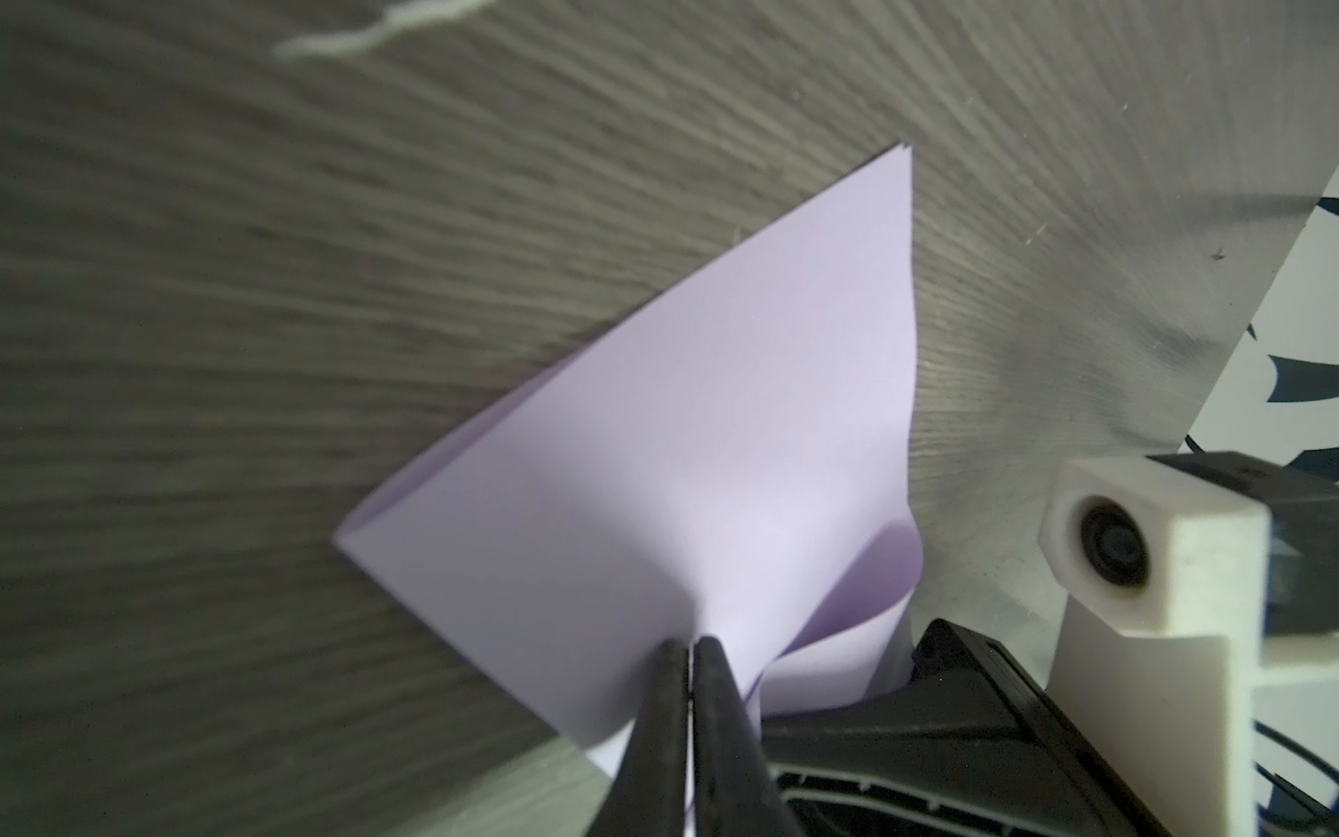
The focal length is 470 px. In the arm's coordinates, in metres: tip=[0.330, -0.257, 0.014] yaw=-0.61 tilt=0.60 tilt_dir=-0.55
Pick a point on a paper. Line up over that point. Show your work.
Paper: pixel (676, 492)
Where the gripper would land: (671, 658)
Gap right in the picture ≈ -0.001 m
Gap up in the picture ≈ 0.041 m
Picture right, in the arm's axes = (cos(yaw), sin(yaw)) = (cos(-0.61), sin(-0.61)) = (0.820, -0.573)
Picture up, in the arm's axes = (-sin(yaw), cos(yaw)) = (0.573, 0.820)
Move = gap right × picture right + gap up × picture up = -0.001 × (0.820, -0.573) + 0.041 × (0.573, 0.820) = (0.023, 0.034) m
New position = tip + move = (0.330, -0.257) + (0.023, 0.034) = (0.353, -0.223) m
Distance to move = √(0.023² + 0.034²) = 0.041 m
Lined up before the move (within 0.02 m)? 0.041 ≥ 0.02, so no
